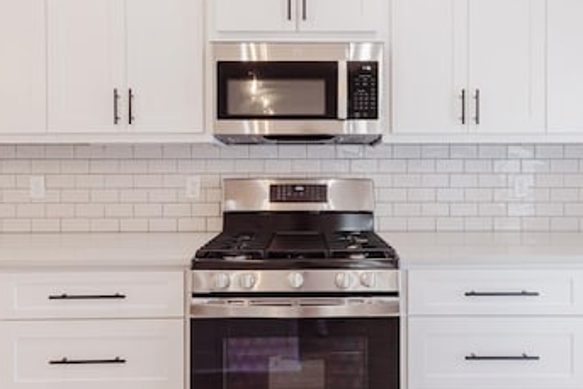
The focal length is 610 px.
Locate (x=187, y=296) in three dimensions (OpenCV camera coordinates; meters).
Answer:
(-0.39, 0.38, 2.31)

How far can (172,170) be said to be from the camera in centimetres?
306

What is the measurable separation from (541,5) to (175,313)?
6.63ft

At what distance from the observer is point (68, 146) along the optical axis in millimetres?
3053

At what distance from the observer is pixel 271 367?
7.29 feet

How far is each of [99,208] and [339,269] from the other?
1.44 metres

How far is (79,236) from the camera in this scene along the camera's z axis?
2.98 metres

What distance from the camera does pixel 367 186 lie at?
2.93 meters

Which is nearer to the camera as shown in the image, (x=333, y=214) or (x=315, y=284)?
(x=315, y=284)

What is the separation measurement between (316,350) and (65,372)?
957 millimetres

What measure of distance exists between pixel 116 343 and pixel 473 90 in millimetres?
1812

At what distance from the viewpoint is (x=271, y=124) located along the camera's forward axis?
2.55 m

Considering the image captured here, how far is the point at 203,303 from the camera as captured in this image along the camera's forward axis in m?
2.21

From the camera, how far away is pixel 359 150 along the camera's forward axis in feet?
9.93

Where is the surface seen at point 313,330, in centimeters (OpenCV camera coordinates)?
(8, 49, 221)

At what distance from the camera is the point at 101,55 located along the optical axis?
2.65 meters

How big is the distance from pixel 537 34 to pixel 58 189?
2.38 meters

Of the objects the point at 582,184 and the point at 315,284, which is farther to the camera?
the point at 582,184

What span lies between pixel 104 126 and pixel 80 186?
20.6 inches

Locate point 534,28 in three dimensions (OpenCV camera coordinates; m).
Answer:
(1.07, -0.73, 2.64)

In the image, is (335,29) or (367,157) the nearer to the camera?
(335,29)
